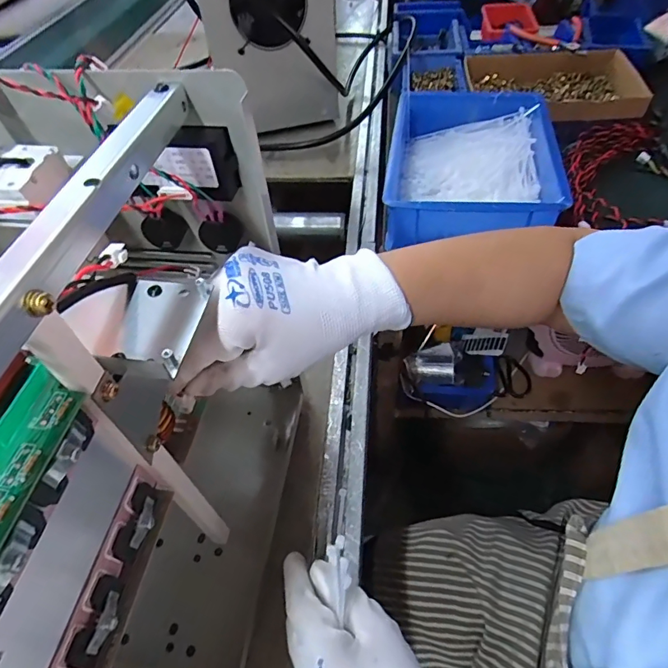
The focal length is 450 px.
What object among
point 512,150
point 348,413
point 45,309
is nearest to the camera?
point 45,309

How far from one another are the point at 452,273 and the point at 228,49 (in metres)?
0.622

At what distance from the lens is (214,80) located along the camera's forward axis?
0.240 metres

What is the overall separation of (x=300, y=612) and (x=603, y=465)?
1.017 m

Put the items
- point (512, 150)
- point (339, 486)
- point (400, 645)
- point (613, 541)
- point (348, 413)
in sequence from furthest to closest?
point (512, 150) → point (348, 413) → point (339, 486) → point (400, 645) → point (613, 541)

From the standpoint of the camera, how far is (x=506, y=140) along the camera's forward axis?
0.652m

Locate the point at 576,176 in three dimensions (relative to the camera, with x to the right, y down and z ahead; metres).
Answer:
(0.348, -0.226, 0.643)

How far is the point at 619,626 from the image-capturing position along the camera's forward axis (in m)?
0.244

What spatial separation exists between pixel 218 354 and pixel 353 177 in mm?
558

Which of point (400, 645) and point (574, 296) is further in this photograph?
point (574, 296)

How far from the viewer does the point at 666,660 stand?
220mm

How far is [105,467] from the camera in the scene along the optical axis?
362 millimetres

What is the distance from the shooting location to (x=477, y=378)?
0.837 m

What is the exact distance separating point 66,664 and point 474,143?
72.4 cm

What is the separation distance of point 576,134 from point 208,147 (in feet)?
2.238

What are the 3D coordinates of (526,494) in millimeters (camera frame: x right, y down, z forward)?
(491, 409, 1147)

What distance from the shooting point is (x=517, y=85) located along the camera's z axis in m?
0.833

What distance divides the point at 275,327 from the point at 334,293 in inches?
1.76

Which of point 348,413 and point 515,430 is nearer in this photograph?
point 348,413

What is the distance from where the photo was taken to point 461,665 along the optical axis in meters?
0.465

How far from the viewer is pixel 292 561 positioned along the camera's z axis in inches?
13.15

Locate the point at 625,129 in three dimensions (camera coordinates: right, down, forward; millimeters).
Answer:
(461, -324, 712)
